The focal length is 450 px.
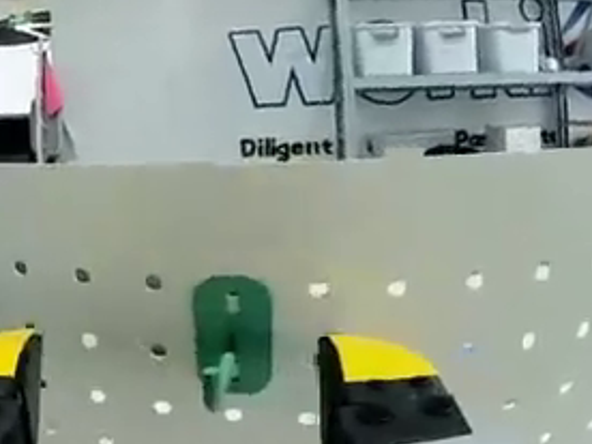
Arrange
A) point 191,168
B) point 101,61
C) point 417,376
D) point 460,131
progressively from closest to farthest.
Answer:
point 417,376
point 191,168
point 101,61
point 460,131

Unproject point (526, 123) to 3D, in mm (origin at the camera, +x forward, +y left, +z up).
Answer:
(2509, -1453, 505)

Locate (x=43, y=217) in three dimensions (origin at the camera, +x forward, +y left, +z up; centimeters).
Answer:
(13.6, 8.4, -0.1)

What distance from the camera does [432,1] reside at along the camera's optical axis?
2362 mm

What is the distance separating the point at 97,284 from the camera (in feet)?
0.464

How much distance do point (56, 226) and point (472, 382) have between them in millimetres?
155

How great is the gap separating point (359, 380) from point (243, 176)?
6.6cm

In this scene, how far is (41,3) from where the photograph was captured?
271.8cm

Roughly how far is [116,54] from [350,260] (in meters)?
2.587

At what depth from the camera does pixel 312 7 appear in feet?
7.777

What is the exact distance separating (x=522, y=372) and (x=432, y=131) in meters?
2.536

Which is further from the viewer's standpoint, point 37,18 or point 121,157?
point 37,18

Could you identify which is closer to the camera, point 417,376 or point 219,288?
point 417,376

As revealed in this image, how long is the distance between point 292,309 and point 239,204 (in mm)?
38

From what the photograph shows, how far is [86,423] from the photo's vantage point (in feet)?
0.520

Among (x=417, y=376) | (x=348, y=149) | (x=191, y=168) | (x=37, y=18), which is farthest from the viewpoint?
(x=37, y=18)

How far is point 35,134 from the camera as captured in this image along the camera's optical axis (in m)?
2.242

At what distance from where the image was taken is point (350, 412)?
0.089 metres

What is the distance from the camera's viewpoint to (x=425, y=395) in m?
0.092

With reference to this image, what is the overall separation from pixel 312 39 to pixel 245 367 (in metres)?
2.506

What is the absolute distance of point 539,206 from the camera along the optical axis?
13.3 centimetres

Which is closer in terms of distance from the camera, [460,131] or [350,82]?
[350,82]

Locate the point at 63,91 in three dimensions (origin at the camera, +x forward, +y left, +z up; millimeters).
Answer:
(2343, 1363, 755)
